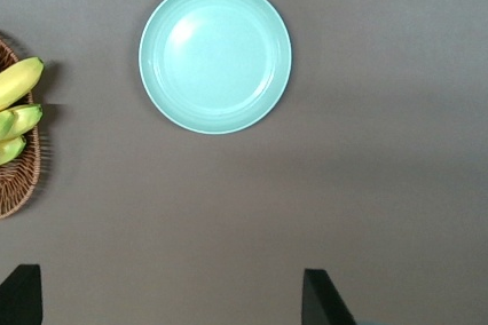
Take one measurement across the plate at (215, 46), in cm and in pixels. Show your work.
Real span ≈ 19.9 cm
Edge pixels: (139, 57), (291, 57)
Span in pixels = 291 - 139 = 152 px
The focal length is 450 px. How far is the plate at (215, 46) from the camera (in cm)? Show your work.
Depth = focal length * real span / span in pixels = 450 * 19.9 / 152 = 58.9 cm
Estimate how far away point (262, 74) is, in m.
0.598
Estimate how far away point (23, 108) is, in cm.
56.4
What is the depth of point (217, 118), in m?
0.606
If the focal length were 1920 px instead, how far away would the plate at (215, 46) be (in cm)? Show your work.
Depth = focal length * real span / span in pixels = 1920 * 19.9 / 152 = 251.4 cm
